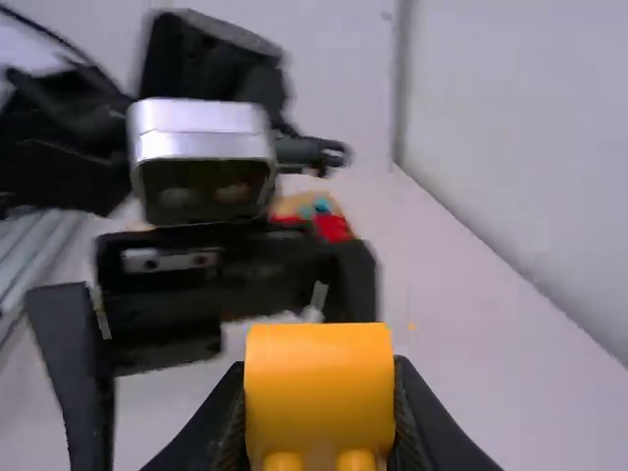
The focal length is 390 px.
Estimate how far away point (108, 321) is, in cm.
16.5
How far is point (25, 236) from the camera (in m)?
0.641
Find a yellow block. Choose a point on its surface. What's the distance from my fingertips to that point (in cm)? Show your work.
Where the fingertips would meet: at (318, 381), depth ≈ 9.5 cm
Yellow block: at (320, 383), depth ≈ 7.5 cm
Ahead = object depth - fingertip depth = 7.5 - 9.5 = -2.0 cm
Right of the fingertips ≈ 0.0 cm
Down from the fingertips ≈ -0.7 cm
Total distance = √(ahead² + right² + down²) = √((-2.0)² + 0.0² + (-0.7)²) = 2.1 cm
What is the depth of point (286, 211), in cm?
73.5
